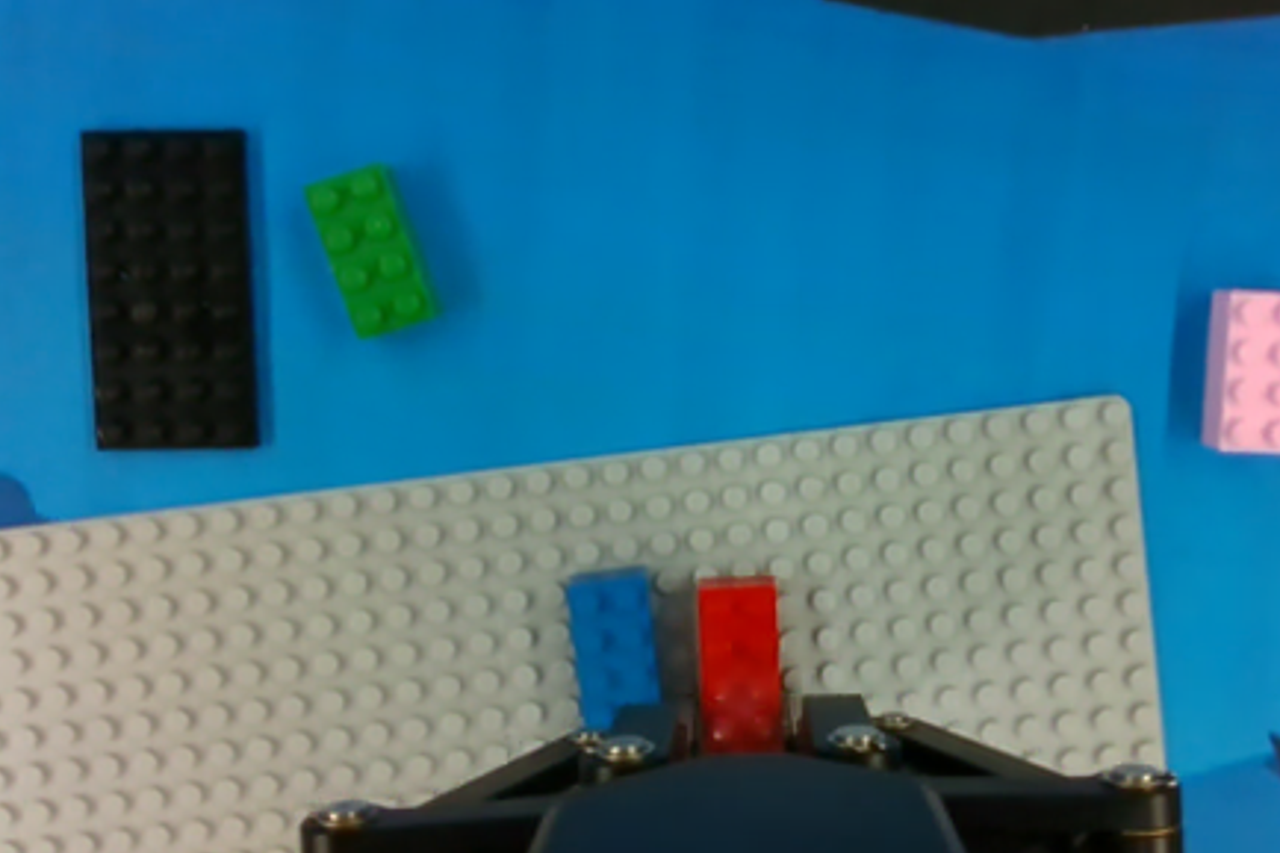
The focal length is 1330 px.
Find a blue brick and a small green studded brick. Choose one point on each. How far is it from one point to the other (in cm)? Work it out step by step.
Blue brick: at (609, 597), depth ≈ 26.7 cm
Small green studded brick: at (373, 252), depth ≈ 26.5 cm
Gap across the image ≈ 8.3 cm
Depth gap = 26.7 - 26.5 = 0.2 cm
Total distance = √(gap across the image² + depth gap²) = √(8.3² + 0.2²) = 8.3 cm
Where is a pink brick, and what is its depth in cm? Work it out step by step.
Position in the image: (1257, 320)
Edge pixels: (1249, 451), (1262, 292)
Apparent size = √((1262 - 1249)² + (451 - 292)²) = 160 px
Real size ≈ 3.2 cm
Distance from the camera = focal length × real size / apparent size = 1330 × 3.2 / 160 = 26.6 cm
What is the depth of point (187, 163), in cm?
26.8
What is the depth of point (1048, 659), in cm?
27.9
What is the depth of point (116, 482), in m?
0.277
